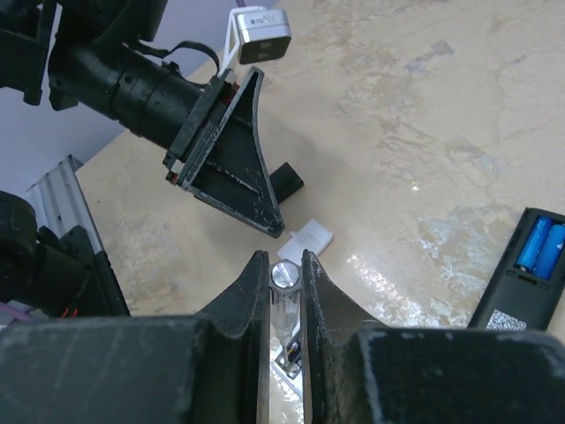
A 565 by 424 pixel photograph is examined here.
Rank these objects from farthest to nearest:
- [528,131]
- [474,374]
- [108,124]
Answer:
[108,124] → [528,131] → [474,374]

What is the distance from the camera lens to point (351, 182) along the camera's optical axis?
344mm

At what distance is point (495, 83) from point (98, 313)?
0.472 meters

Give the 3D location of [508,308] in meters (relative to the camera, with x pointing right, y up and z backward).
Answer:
(0.143, -0.059, -0.223)

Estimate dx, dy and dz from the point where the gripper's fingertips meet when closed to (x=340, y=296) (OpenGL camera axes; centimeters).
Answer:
(1.5, -0.4, 5.4)

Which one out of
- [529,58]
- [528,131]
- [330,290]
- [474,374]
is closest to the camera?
[474,374]

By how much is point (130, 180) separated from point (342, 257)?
347 millimetres

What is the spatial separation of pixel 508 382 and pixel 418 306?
248mm

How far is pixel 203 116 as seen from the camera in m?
0.251

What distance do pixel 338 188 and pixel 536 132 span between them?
0.178 metres

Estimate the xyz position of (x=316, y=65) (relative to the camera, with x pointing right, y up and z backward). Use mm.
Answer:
(37, 205, -469)

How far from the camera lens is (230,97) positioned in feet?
0.880

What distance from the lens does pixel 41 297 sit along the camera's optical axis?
350 mm

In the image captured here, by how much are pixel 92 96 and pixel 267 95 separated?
0.261 m

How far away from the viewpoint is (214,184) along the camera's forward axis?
24.9 cm

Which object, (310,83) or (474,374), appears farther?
(310,83)

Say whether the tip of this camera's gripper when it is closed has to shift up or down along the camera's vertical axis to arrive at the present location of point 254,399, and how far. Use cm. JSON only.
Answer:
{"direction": "down", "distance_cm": 2.0}

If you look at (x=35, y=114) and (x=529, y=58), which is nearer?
(x=529, y=58)

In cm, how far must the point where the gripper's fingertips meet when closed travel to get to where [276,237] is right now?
11.7

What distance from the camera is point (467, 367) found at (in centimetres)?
3.2

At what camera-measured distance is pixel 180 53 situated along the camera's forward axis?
593mm

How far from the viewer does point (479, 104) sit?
0.334m

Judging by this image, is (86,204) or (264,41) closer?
(264,41)

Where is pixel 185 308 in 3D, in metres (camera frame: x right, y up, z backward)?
(-0.102, -0.090, -0.341)

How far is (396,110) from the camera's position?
371 mm

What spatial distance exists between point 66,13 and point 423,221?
30.8 centimetres

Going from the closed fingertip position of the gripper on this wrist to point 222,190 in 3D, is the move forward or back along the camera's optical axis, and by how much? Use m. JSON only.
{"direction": "forward", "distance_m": 0.101}
